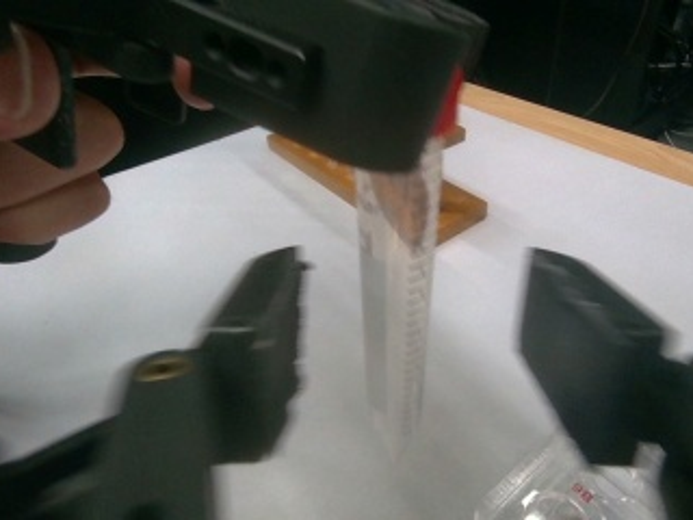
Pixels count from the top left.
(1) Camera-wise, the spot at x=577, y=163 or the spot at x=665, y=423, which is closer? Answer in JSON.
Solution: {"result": "spot at x=665, y=423"}
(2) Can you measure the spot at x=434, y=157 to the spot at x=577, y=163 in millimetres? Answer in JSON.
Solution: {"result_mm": 387}
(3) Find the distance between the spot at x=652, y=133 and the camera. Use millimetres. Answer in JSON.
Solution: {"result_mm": 1575}
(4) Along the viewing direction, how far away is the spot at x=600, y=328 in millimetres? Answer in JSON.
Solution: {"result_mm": 70}
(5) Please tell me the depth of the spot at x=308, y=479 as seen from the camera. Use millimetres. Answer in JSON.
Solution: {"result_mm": 220}
